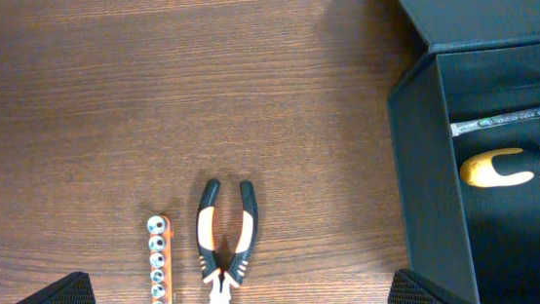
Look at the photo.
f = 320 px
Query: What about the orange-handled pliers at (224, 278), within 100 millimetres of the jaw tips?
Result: no
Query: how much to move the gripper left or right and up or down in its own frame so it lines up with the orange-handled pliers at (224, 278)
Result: left: 15 millimetres, then down: 127 millimetres
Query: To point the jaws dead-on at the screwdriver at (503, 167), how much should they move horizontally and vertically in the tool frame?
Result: right: 207 millimetres, then down: 31 millimetres
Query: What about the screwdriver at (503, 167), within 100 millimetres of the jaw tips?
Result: no
